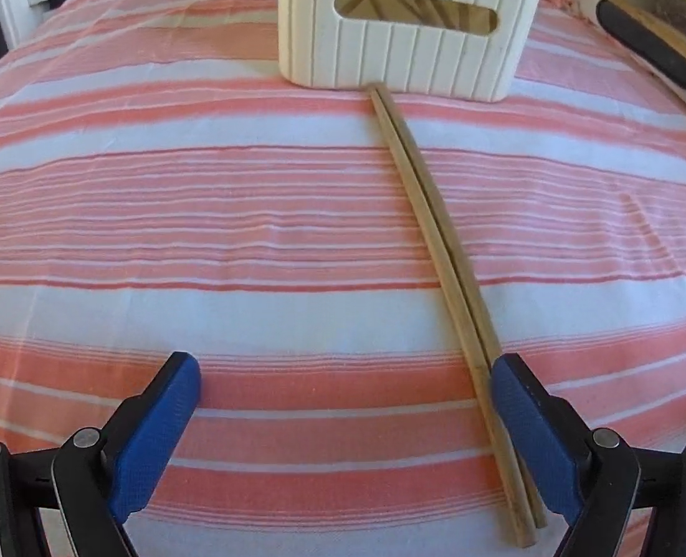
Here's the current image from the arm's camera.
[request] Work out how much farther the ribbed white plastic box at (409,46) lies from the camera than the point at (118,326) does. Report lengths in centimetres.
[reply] About 6.8 cm.
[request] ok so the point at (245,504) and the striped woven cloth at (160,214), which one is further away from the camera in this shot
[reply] The striped woven cloth at (160,214).
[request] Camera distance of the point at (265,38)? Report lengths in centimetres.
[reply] About 25.4 cm.
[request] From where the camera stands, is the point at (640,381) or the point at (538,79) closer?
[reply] The point at (640,381).
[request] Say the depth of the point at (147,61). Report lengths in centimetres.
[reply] About 22.8 cm.
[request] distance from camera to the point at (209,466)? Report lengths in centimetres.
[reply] About 10.1 cm.
